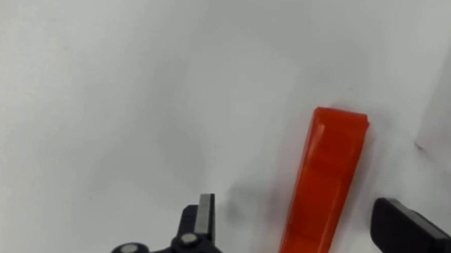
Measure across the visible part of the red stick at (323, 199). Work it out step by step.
Physical span ≈ 2.2 cm
Opposite edges: (293, 192), (345, 205)
Span in pixels = √((345 − 293)² + (205 − 192)²) = 54 px
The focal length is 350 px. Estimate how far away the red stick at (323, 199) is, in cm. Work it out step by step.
Depth = focal length × physical span / span in pixels = 350 × 2.2 / 54 = 14.3 cm
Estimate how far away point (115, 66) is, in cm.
15.7
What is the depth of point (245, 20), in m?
0.141
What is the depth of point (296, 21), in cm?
13.8
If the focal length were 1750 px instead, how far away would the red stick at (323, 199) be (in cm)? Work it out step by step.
Depth = focal length × physical span / span in pixels = 1750 × 2.2 / 54 = 71.3 cm
